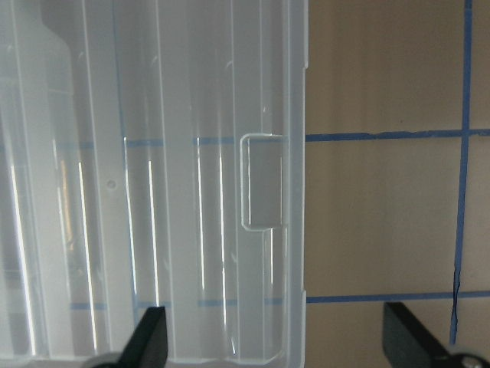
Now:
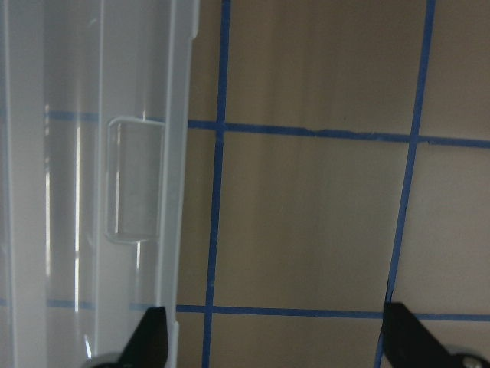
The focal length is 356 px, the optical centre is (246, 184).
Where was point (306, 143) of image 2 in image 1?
[369, 146]
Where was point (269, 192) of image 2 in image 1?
[340, 191]
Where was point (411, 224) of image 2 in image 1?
[471, 208]
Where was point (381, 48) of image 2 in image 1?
[428, 57]
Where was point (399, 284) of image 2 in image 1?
[465, 264]
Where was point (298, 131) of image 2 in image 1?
[361, 136]
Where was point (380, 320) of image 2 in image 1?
[451, 299]
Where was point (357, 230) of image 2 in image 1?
[421, 218]
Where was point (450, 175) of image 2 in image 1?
out of view
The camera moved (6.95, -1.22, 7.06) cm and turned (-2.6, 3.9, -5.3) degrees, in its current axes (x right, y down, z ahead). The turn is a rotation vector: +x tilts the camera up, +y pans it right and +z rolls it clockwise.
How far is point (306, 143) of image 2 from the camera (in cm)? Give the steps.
Same point in image 1: (369, 146)
Lens distortion: small
With the camera's turn undone = (369, 146) rotated by (2.6, -3.9, 5.3) degrees = (347, 141)
Parallax in x = 347 - 306 = 41 px
Pixels from centre = 347 - 246 = 101 px
Depth = (focal length * move right - pixels from centre * move ahead) / parallax = (356 * 6.95 - 101 * 7.06) / 41 = (2474.2 - 713.06) / 41 = 1761.14 / 41 = 43.0 cm
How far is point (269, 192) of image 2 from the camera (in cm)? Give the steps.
Same point in image 1: (340, 191)
Lens distortion: small
With the camera's turn undone = (340, 191) rotated by (2.6, -3.9, 5.3) degrees = (314, 182)
Parallax in x = 314 - 269 = 45 px
Pixels from centre = 314 - 246 = 68 px
Depth = (focal length * move right - pixels from centre * move ahead) / parallax = (356 * 6.95 - 68 * 7.06) / 45 = (2474.2 - 480.08) / 45 = 1994.12 / 45 = 44.3 cm
